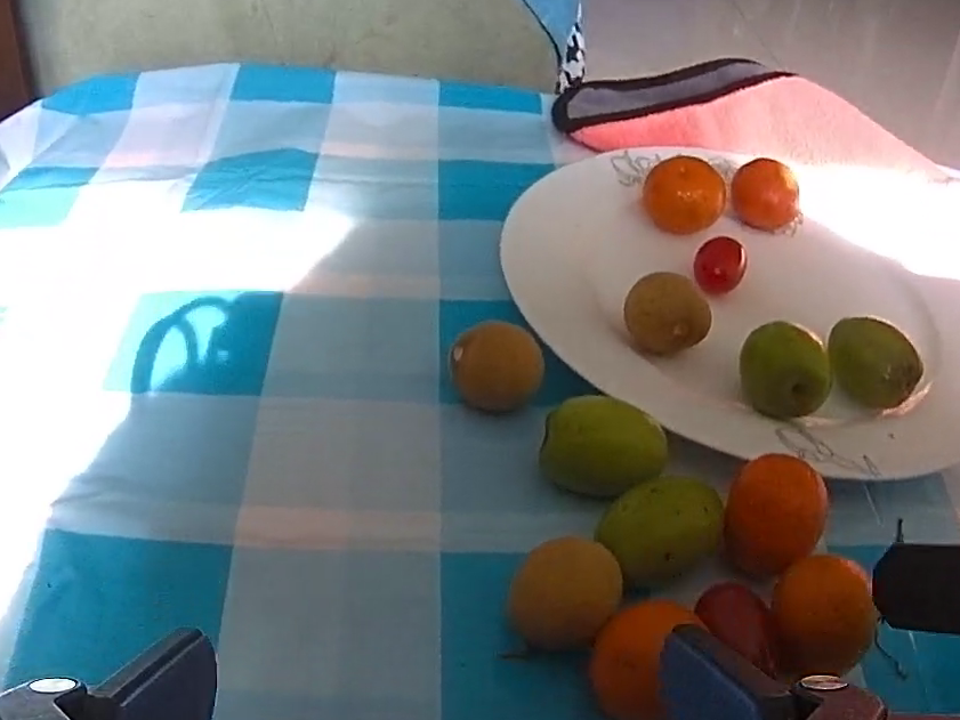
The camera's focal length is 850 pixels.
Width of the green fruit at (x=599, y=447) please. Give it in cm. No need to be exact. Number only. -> 3
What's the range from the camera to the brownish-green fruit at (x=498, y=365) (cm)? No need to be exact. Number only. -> 25
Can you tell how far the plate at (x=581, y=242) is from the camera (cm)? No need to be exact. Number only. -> 32
